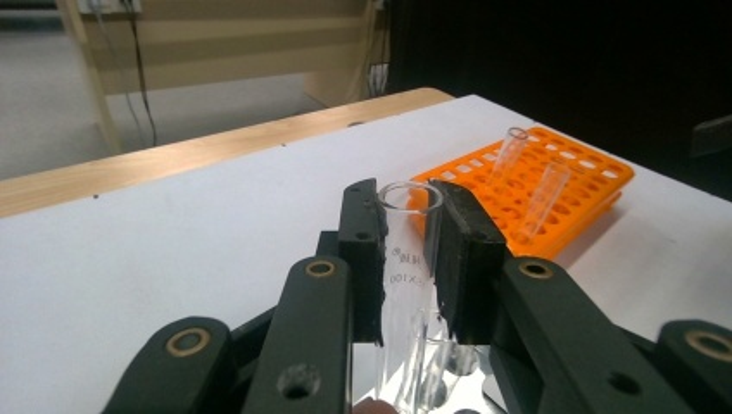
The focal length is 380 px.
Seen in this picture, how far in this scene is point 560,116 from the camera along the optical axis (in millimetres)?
1171

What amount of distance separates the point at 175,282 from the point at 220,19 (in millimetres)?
1415

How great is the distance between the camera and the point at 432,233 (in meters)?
0.09

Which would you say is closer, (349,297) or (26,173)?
(349,297)

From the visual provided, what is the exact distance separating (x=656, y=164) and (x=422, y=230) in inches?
46.68

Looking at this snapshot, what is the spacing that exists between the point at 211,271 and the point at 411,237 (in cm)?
23.8

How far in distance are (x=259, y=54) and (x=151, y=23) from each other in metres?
0.41

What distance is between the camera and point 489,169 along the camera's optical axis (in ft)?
1.20

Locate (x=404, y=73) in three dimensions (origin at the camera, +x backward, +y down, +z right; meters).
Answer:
(-1.504, -0.535, 0.164)

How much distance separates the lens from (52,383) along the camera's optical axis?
208 mm

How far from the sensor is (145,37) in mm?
1283

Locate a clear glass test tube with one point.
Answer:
(408, 285)

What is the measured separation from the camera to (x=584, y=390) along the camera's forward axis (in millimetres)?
49

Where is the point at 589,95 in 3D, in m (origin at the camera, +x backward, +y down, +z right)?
(-1.083, -0.322, 0.658)

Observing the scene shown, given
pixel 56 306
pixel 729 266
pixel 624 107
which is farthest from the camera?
pixel 624 107

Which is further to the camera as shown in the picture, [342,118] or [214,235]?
[342,118]

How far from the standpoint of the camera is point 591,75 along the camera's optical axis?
106.6 cm

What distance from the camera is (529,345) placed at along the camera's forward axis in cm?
6.3
